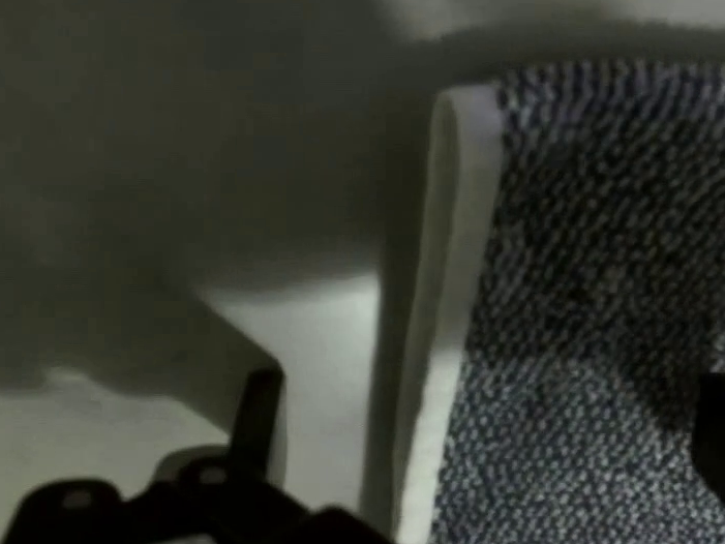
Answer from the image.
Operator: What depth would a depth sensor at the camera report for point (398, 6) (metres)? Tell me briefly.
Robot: Looks like 0.126 meters.
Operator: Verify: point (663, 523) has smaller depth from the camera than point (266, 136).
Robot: No
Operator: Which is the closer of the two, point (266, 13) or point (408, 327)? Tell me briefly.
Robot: The nearer one is point (266, 13).
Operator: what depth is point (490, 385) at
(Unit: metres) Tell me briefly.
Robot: Point (490, 385) sits about 0.143 meters away.
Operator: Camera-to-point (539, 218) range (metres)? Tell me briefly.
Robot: Looks like 0.131 meters.
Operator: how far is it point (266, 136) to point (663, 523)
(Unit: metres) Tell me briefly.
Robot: Around 0.121 meters, point to point.
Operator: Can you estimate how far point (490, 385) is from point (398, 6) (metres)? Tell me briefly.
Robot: Around 0.069 meters, point to point.
